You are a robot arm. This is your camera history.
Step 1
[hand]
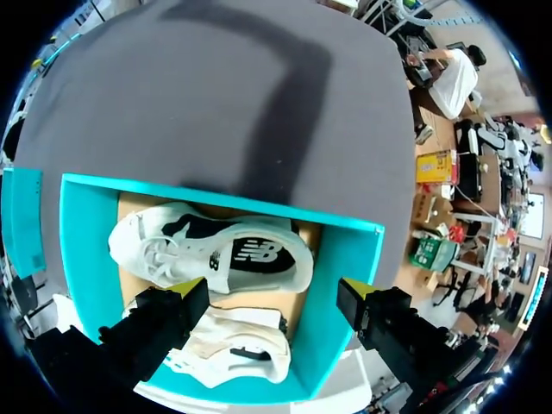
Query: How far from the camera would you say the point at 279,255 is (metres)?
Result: 0.232 metres
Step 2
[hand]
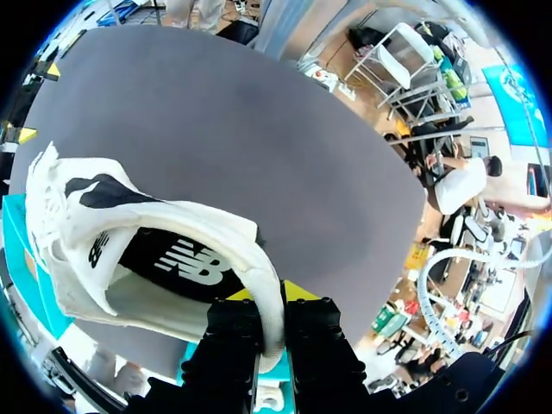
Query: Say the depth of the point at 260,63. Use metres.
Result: 0.324 metres
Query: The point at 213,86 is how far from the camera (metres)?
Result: 0.305 metres
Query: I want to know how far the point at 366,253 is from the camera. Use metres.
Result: 0.452 metres
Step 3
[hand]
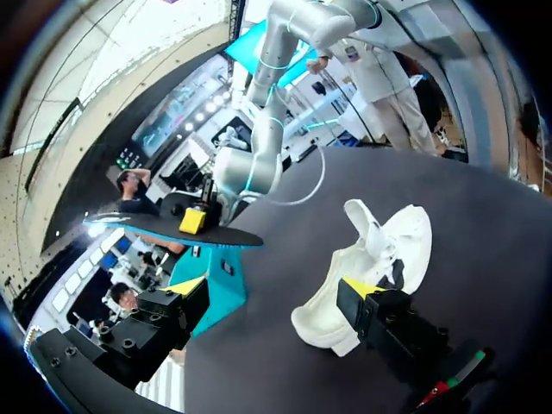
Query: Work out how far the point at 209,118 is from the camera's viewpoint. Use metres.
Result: 5.103 metres
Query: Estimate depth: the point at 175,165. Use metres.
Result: 5.220 metres
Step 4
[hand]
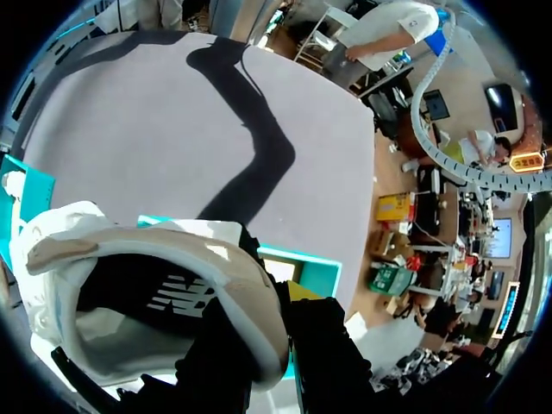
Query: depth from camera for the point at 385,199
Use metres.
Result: 1.637 metres
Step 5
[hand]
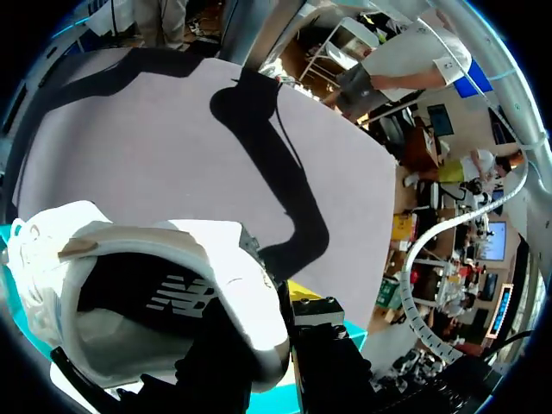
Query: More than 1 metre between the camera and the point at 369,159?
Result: no
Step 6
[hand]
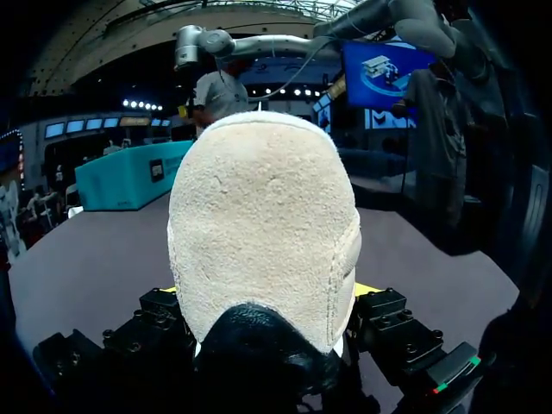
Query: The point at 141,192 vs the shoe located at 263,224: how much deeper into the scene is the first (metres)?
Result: 0.289 metres
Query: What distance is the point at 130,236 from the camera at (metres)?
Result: 0.221 metres
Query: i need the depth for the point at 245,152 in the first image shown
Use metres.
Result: 0.269 metres
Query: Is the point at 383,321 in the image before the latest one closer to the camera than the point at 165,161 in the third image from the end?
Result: no
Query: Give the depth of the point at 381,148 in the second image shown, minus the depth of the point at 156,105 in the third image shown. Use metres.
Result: -3.853 metres
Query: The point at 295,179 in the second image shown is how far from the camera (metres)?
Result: 0.374 metres
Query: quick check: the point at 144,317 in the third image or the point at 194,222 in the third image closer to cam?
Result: the point at 144,317 in the third image
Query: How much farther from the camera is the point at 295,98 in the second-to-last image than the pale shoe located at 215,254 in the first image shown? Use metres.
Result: 0.304 metres
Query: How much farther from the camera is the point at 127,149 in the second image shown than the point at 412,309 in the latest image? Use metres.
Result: 0.169 metres
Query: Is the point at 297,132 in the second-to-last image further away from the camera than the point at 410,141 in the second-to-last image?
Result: no
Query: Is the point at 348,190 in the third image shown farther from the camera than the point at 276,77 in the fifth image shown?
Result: no
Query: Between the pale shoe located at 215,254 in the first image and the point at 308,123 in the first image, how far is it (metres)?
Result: 0.250 metres
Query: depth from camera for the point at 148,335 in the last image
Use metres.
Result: 0.041 metres
